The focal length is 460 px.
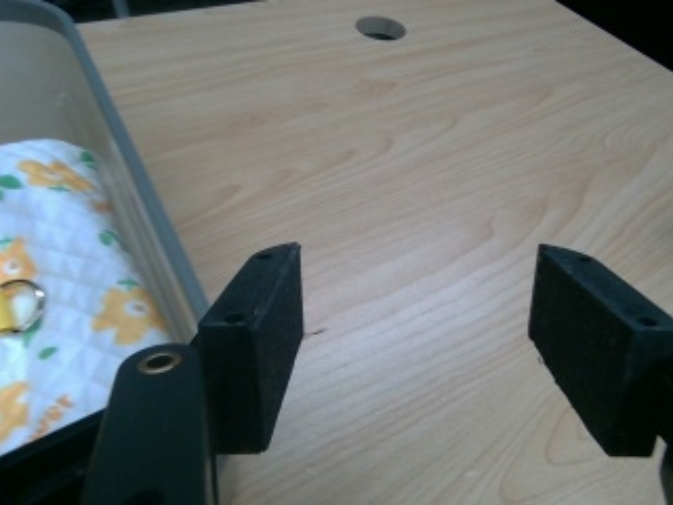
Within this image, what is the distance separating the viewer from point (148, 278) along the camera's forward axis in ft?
0.685

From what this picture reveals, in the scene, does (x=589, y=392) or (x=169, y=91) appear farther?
(x=169, y=91)

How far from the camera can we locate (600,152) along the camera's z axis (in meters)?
0.346

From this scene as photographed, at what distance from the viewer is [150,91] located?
1.140 feet

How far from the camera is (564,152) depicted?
0.341 metres

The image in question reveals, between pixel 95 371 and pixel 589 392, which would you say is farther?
pixel 95 371

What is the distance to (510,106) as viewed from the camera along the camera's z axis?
0.375 meters

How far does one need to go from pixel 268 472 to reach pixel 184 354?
144 millimetres

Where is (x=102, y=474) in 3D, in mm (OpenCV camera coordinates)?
(-25, 24, 51)

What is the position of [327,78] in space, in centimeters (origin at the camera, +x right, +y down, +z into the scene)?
(-0.7, -14.2, 37.6)

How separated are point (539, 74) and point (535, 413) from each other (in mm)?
329

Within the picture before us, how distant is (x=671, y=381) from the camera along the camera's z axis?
0.212ft

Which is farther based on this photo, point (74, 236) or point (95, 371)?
point (74, 236)

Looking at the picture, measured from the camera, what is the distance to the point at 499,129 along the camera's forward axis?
354 mm

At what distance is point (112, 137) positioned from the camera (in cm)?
19.5

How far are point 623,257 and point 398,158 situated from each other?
16.2 cm

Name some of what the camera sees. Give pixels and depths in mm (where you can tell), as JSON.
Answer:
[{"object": "metal ring", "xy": [26, 301]}, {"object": "bin wall", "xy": [133, 198]}, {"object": "cloth", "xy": [45, 261], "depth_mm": 208}]

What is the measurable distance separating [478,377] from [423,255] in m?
0.078
